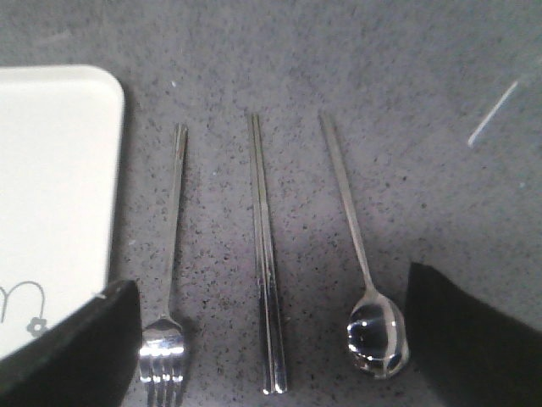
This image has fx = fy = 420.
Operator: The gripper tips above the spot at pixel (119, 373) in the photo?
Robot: yes
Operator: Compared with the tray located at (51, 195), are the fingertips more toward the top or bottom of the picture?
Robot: bottom
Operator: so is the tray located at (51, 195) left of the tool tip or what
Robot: yes
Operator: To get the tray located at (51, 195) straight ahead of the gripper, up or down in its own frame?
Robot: down
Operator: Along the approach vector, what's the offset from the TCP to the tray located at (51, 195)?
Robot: 16.2 cm
